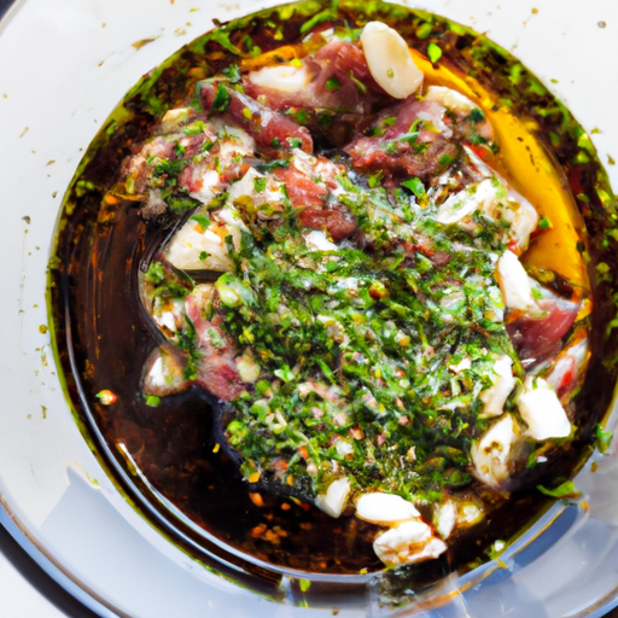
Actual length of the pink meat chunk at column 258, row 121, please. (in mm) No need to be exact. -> Estimated 40 mm.
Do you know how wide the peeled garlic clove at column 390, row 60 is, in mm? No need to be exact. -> Just about 14 mm.
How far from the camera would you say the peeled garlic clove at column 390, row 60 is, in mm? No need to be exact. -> Roughly 210 mm from the viewpoint.
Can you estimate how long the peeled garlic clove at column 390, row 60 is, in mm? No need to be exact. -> 26 mm, roughly.
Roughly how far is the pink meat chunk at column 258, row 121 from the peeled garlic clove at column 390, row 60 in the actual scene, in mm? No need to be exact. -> I'd say 46 mm.
